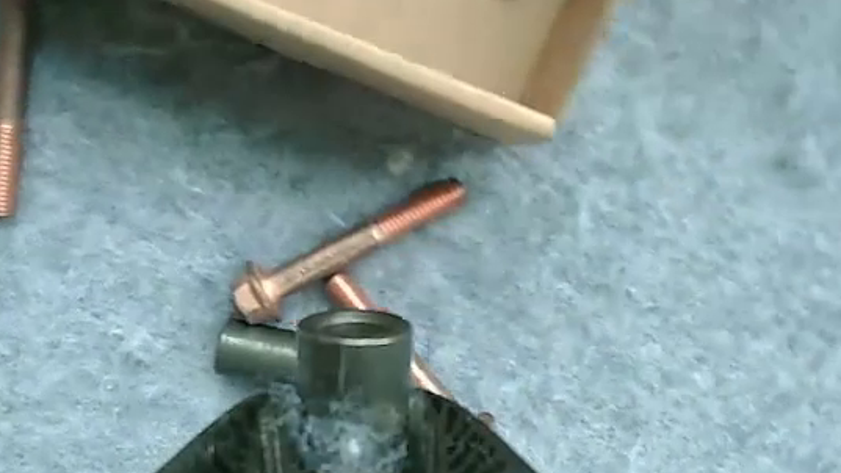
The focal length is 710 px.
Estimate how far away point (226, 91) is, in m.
0.21
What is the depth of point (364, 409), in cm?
10.7
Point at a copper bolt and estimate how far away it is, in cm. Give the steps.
Location: (257, 296)
Edge pixels: (235, 307), (446, 178)
Size in the image = √((446 − 235)² + (307 − 178)²) = 247 px
Real size ≈ 7.3 cm
Distance from the camera = focal length × real size ÷ size in the image = 710 × 7.3 ÷ 247 = 21.0 cm
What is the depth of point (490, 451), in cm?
10.8
